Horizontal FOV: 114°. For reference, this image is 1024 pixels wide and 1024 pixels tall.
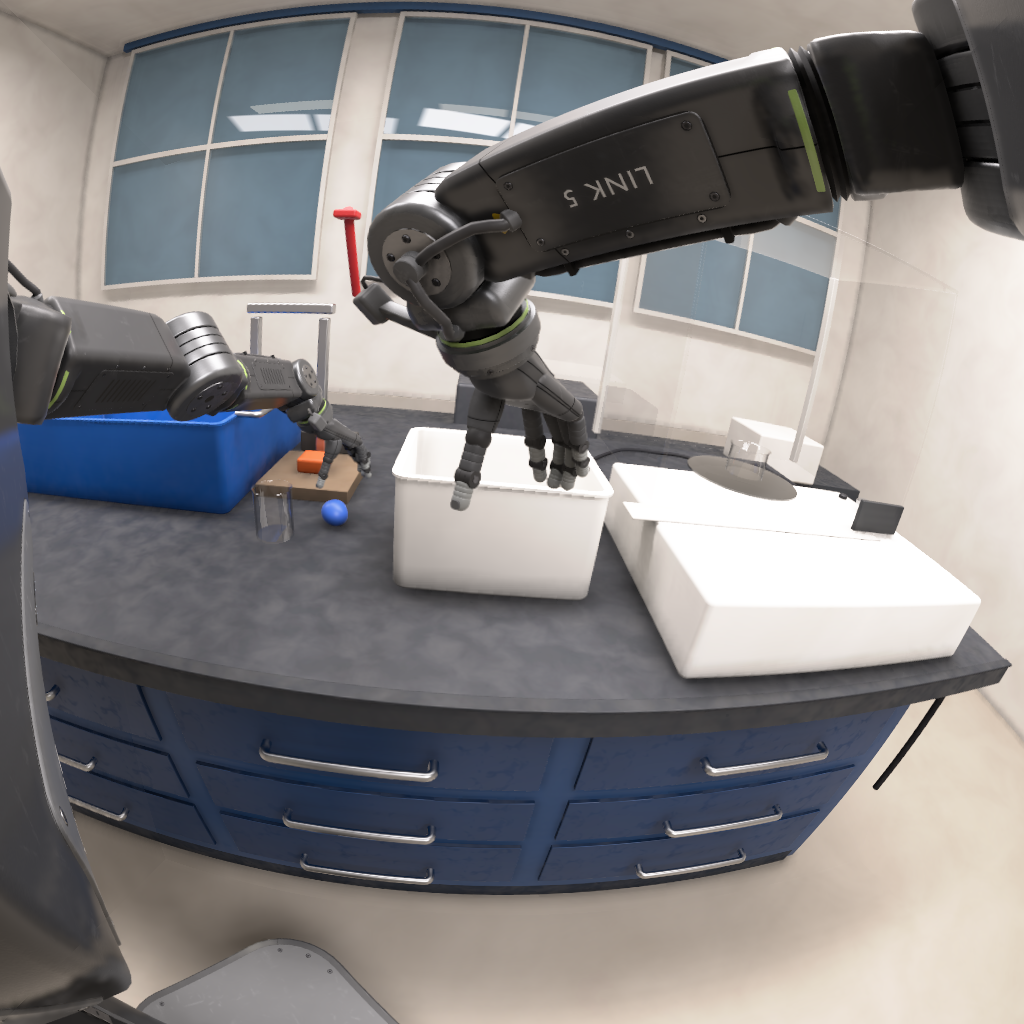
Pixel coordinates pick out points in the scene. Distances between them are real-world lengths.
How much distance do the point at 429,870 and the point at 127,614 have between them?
0.74 m

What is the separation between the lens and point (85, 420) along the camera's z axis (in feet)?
2.48

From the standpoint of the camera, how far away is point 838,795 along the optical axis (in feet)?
3.03

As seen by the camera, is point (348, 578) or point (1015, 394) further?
point (1015, 394)

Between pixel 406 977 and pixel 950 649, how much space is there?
1.25 metres

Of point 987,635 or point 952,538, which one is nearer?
point 987,635

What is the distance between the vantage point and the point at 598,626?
0.72m

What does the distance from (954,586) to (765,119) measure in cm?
93.4

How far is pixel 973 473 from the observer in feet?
6.23

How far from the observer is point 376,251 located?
24.0 centimetres

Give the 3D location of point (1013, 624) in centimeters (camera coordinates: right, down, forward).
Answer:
(237.1, 53.2, 155.5)

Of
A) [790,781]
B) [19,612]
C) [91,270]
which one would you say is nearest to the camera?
[19,612]

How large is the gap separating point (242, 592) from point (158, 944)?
90.7 centimetres

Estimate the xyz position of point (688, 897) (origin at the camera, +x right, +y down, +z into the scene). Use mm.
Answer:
(438, 957, 970)

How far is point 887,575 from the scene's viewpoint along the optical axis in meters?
0.69

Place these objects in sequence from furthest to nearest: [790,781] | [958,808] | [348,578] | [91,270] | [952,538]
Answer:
[91,270], [952,538], [958,808], [790,781], [348,578]

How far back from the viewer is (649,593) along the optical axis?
763 mm

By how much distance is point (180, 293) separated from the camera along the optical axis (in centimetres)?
254.4

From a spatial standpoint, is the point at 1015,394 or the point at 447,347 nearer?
the point at 447,347

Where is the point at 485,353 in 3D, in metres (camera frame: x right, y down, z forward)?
(-0.015, -0.090, 0.283)

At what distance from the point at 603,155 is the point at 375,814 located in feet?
3.13

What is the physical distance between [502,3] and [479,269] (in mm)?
3137

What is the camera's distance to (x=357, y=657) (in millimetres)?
593
